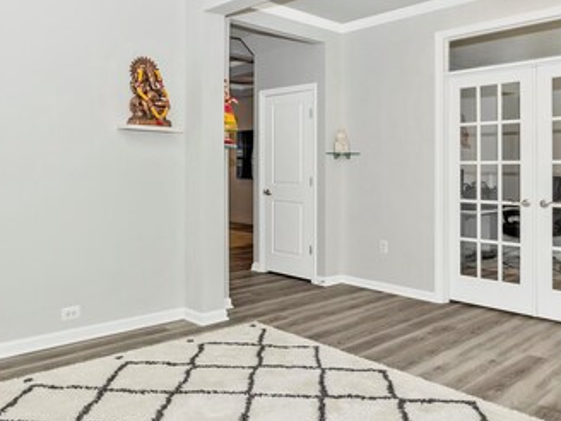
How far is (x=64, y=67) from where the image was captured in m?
3.35

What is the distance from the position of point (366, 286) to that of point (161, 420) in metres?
3.07

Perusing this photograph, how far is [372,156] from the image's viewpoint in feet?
16.8

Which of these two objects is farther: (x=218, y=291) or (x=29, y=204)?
(x=218, y=291)

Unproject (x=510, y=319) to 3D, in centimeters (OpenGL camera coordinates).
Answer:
(176, -82, -415)

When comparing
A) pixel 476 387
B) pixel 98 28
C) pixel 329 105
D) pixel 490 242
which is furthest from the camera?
pixel 329 105

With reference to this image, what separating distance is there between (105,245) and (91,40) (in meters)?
1.37

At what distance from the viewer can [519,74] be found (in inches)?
163

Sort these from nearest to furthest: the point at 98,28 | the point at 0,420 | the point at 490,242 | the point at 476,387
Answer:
the point at 0,420
the point at 476,387
the point at 98,28
the point at 490,242

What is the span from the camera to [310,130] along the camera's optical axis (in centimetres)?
538

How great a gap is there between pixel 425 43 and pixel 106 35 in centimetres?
268

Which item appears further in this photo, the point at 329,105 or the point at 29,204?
the point at 329,105

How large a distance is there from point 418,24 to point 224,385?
3.47 meters

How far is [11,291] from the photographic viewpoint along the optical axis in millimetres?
3246

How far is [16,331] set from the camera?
10.8 feet

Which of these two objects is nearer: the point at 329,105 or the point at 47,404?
the point at 47,404

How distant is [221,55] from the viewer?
393 cm

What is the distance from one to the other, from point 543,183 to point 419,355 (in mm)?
1739

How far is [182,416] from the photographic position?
98.0 inches

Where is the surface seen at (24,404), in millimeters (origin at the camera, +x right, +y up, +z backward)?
(-1209, -911, -2582)

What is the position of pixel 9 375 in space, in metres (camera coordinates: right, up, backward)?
(-1.48, -0.89, -2.97)

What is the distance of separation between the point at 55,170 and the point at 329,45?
298cm

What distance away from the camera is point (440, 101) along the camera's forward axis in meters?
4.53
